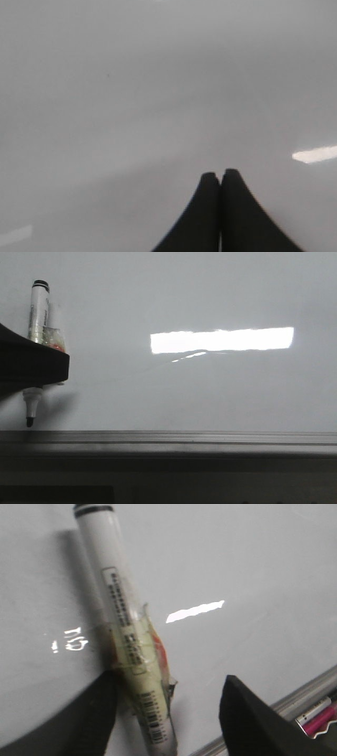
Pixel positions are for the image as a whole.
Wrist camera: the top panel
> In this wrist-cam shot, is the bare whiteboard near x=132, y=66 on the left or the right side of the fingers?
left
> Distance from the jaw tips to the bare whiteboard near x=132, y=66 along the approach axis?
around 9.3 centimeters
